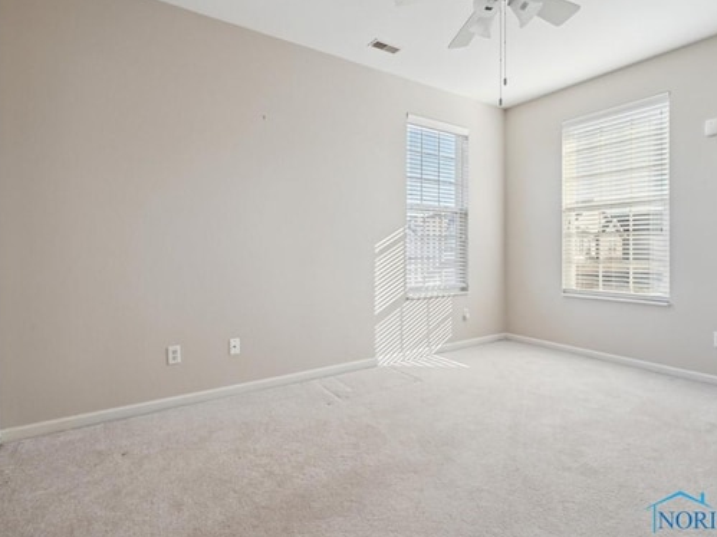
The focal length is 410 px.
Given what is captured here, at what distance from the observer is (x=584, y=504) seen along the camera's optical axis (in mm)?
1811

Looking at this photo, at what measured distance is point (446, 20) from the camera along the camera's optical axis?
2.98 meters

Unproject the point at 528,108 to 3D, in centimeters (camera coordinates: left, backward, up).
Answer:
(-195, -471, 186)

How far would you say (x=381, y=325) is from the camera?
393 cm

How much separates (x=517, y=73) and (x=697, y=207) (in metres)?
1.93

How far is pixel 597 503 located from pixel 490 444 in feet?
1.96

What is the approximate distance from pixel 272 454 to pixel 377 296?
194 cm

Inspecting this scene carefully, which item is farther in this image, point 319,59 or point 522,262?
point 522,262

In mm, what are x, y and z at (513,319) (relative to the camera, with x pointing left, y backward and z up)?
(-1847, -4956, -601)

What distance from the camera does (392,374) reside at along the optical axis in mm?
3667

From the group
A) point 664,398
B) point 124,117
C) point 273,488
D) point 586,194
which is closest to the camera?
point 273,488

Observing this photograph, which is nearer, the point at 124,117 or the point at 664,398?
the point at 124,117

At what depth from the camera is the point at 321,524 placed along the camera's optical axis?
1653 millimetres

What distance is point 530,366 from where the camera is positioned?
12.7 feet

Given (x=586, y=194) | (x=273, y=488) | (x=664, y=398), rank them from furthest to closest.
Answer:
(x=586, y=194)
(x=664, y=398)
(x=273, y=488)

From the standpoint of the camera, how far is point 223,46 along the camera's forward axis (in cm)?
293

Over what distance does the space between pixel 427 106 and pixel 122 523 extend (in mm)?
4069

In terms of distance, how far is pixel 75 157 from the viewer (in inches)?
94.8

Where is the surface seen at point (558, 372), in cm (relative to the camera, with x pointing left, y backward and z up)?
(-177, -371, -92)

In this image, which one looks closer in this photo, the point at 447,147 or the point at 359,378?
the point at 359,378

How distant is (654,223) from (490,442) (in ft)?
8.93

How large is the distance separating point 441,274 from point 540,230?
126 centimetres

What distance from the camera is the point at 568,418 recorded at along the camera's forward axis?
8.90ft
